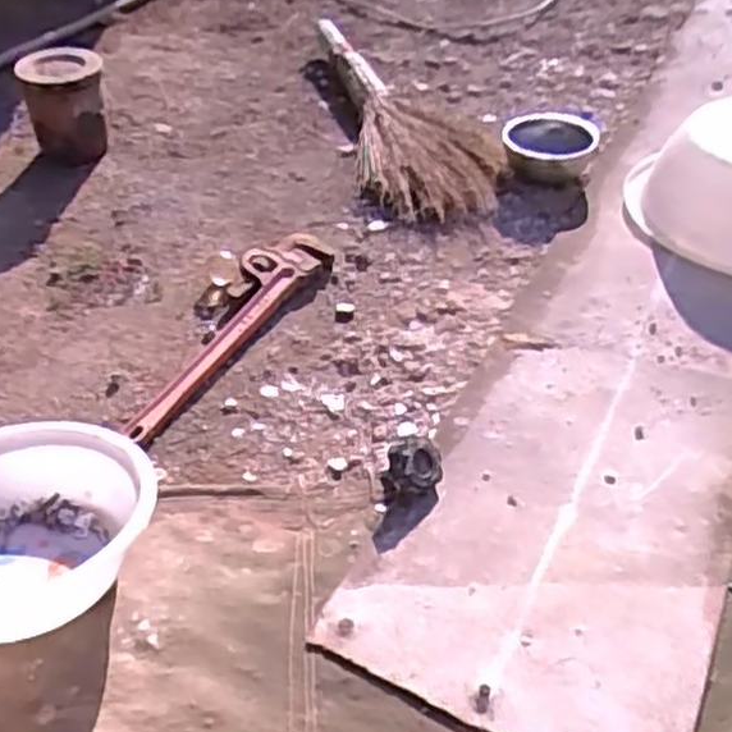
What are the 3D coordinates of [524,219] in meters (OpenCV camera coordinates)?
(0.201, -0.187, 1.145)

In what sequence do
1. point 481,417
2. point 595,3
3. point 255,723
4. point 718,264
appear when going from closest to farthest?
point 255,723 → point 481,417 → point 718,264 → point 595,3

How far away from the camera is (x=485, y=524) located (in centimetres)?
80.5

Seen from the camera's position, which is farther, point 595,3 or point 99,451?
point 595,3

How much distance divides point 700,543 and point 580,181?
0.534 meters

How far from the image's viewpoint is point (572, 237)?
1.091 meters

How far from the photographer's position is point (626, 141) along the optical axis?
3.964 feet

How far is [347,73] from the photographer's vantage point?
1.350 m

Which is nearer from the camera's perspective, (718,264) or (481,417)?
(481,417)

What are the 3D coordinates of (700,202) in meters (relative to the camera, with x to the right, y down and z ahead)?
(0.382, -0.186, 1.037)

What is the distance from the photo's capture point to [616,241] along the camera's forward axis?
1.073m

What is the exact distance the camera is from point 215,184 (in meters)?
1.276

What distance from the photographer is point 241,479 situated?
2.861 feet

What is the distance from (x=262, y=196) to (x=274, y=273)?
200 millimetres

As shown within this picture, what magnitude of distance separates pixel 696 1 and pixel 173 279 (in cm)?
101.3

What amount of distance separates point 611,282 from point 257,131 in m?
0.607

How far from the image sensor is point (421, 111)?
1.280 meters

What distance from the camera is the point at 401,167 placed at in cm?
118.7

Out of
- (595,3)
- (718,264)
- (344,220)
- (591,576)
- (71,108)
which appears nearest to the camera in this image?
(591,576)

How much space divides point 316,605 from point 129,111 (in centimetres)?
100.7

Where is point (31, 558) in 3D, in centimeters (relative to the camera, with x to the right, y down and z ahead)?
(-31.3, 18.0, 79.1)

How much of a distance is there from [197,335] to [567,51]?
0.772m
